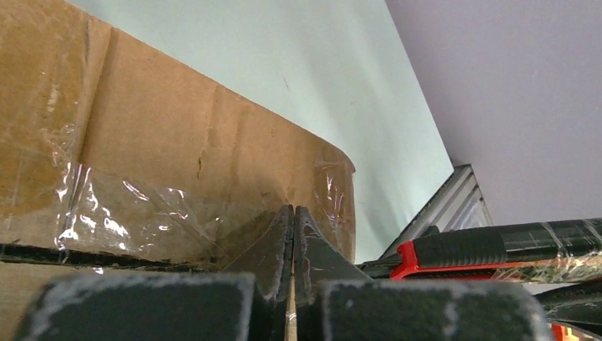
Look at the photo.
- What's the depth of the taped cardboard at x=174, y=138 in this frame? (Unit: centimetres)
- 12 centimeters.
- From the camera's point of view, which is nearer: the surface at x=599, y=249 or the surface at x=486, y=132?
- The surface at x=599, y=249.
- Compared with the surface at x=69, y=56, is the surface at x=574, y=177 closer to the camera? True or false?
- False.
- distance from camera to the surface at x=450, y=157? (Unit: centimetres)
- 77 centimeters.
- The surface at x=486, y=132 to the surface at x=75, y=225, how far? (Unit: centimetres)
- 74 centimeters.
- Give the depth of the surface at x=75, y=225 relative to the camera. (Unit: centimetres)
- 10 centimeters.
- Distance of the surface at x=591, y=186 from the lens? (Unit: centimetres)
- 62 centimeters.
